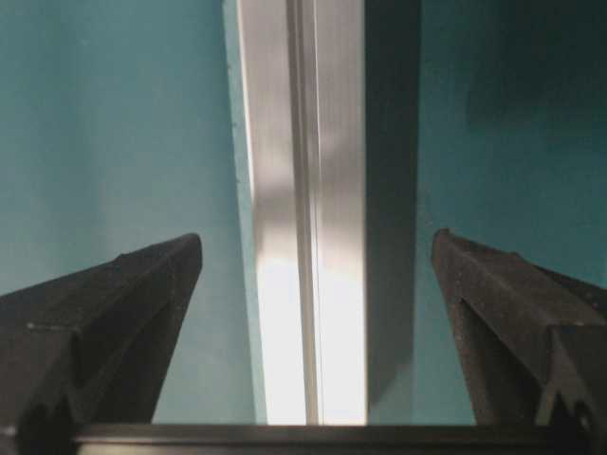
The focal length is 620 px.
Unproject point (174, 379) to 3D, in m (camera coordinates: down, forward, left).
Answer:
(0.057, 0.244, 0.050)

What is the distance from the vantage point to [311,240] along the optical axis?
16.2 cm

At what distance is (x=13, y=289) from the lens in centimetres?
23.1

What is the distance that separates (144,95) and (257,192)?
0.072 metres

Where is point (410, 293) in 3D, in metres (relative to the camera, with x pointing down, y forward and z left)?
(0.021, 0.225, -0.040)

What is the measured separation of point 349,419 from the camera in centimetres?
18.1

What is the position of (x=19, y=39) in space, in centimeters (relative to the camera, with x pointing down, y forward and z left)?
(-6.3, 19.7, 9.0)

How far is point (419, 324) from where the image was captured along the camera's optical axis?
23.0 centimetres

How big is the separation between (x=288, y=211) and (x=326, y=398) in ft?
0.194

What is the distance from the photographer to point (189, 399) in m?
0.247

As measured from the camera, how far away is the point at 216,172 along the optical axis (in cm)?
21.2

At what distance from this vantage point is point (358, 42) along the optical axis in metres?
0.143

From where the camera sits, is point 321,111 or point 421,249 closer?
point 321,111

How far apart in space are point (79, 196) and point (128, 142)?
1.08 inches

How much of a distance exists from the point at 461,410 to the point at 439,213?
0.277 ft

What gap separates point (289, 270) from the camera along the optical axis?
0.161 metres

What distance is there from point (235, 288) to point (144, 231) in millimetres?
39

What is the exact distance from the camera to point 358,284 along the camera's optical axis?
164mm

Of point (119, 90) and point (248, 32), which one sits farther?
point (119, 90)

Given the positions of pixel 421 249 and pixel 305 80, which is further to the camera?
pixel 421 249

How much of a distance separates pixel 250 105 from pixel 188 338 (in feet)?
0.387
